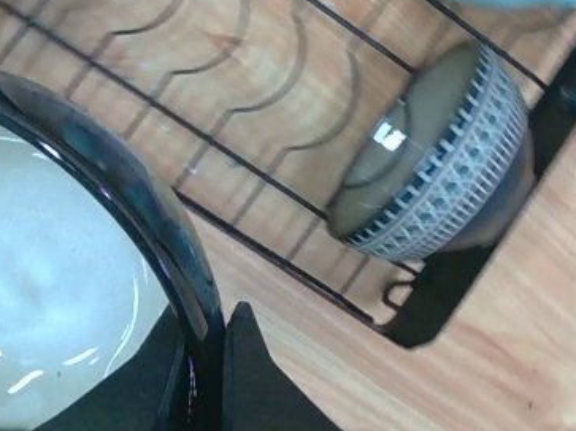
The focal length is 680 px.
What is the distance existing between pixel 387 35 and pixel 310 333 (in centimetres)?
17.5

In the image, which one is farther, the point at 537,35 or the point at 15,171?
the point at 537,35

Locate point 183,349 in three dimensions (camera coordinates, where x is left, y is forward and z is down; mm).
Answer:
(17, 110, 22)

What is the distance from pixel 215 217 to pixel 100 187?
269mm

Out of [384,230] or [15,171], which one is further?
[384,230]

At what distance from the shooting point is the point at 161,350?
10.8 cm

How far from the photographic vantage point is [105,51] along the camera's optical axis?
0.36m

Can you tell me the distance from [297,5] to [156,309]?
263 mm

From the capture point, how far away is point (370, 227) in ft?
0.97

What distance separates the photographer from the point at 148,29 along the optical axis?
0.36 metres

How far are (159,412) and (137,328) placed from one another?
0.08 metres

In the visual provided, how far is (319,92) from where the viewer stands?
0.38 m

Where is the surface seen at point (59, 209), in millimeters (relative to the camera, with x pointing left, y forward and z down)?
(53, 155, -1)

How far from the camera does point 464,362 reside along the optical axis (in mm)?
417

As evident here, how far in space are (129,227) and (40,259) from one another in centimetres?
6.4

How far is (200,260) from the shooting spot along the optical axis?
0.12 metres

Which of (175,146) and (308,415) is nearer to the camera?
(308,415)

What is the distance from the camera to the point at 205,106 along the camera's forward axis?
1.217 ft

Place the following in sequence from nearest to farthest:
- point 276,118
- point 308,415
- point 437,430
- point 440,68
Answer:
point 308,415 → point 440,68 → point 276,118 → point 437,430

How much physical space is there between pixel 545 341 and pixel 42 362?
1.122 ft

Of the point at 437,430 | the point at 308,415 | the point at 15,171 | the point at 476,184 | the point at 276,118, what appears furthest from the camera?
the point at 437,430

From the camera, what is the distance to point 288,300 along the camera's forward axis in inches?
15.39

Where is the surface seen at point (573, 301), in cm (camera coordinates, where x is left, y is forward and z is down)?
(-17.4, 42.9, 5.3)
